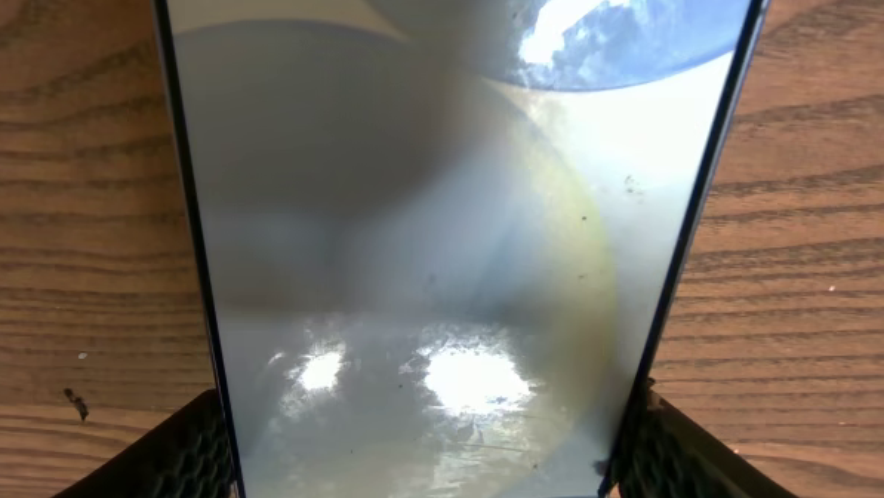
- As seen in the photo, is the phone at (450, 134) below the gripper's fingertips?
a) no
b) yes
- a)
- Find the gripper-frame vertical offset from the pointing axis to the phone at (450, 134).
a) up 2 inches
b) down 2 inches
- a)
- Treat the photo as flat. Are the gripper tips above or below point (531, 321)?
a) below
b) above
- a)
